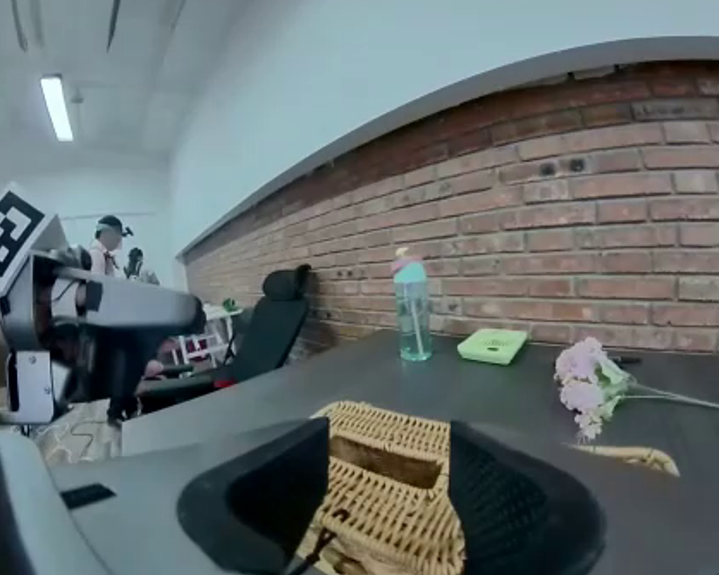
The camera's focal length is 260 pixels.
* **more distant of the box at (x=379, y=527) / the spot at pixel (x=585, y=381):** spot at pixel (x=585, y=381)
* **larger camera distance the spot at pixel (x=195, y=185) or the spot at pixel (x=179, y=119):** spot at pixel (x=179, y=119)
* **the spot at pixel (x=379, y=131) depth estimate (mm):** 773
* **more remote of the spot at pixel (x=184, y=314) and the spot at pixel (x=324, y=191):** spot at pixel (x=324, y=191)
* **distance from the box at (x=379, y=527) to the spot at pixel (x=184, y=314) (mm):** 184
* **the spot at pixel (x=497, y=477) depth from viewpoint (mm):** 56
